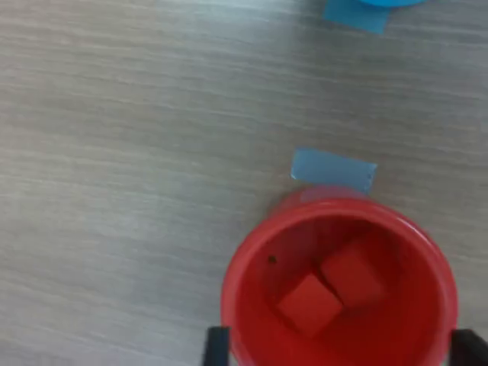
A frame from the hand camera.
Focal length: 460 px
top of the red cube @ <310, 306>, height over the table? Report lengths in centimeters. It reaches 3.2 cm.
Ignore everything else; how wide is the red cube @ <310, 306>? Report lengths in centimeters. Somewhere near 2.6 cm.
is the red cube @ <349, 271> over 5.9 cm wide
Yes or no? No
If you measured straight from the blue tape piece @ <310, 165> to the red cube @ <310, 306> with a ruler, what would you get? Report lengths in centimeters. 7.4 cm
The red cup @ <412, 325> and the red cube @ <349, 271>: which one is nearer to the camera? The red cup is the nearer one.
